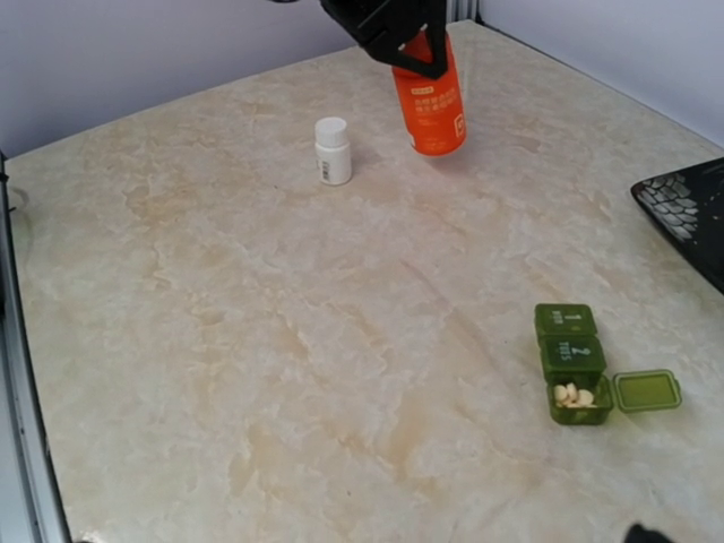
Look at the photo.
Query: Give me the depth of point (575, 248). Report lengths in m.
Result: 0.467
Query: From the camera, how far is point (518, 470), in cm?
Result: 32.9
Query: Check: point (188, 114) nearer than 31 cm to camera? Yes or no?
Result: no
